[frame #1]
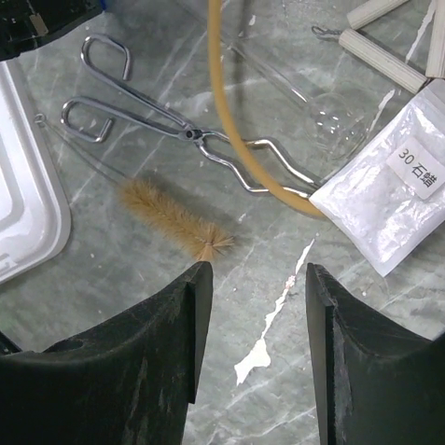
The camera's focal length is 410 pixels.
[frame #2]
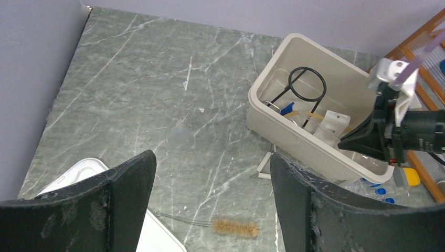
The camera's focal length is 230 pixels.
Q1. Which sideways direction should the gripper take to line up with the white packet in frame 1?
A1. right

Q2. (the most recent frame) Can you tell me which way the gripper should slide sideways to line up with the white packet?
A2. right

